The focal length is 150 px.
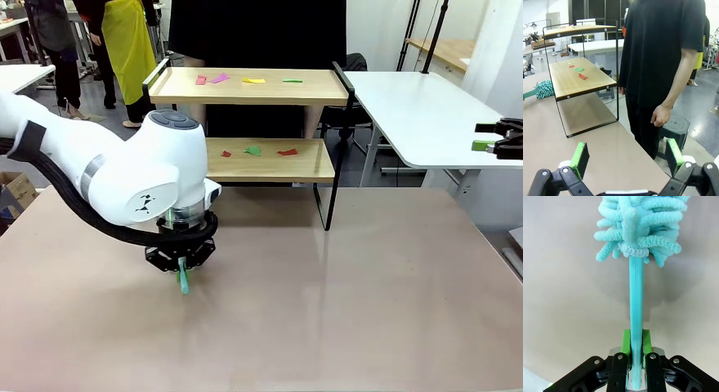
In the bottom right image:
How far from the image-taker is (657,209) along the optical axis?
0.088 meters

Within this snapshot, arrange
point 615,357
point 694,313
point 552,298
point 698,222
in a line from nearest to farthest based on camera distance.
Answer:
point 615,357
point 698,222
point 694,313
point 552,298

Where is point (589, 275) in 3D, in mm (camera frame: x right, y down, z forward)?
(-38, -21, 171)

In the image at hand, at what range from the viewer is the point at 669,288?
0.158m

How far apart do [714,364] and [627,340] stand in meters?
0.156

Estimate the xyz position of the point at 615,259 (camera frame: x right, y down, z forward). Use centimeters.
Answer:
(-0.6, -3.8, 15.9)

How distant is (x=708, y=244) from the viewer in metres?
0.135

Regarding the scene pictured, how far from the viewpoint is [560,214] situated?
157 millimetres

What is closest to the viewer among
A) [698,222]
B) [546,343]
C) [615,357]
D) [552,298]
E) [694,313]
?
[615,357]

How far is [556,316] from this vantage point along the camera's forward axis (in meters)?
0.199

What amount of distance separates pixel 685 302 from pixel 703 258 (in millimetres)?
55

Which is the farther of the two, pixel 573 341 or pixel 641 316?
pixel 573 341

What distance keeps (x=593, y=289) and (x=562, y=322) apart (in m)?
0.073

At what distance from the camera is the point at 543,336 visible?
0.218 metres

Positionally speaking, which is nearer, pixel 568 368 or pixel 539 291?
pixel 539 291

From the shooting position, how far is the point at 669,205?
8.2cm

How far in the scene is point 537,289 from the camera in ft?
0.633

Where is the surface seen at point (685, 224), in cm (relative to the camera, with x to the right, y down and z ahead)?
(6.7, -7.5, 13.5)

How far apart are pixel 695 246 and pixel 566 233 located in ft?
0.491

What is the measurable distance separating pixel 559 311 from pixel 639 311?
4.98 inches

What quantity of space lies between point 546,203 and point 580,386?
0.688 feet

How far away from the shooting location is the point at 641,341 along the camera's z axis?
12.5cm

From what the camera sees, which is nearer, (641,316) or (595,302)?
(641,316)
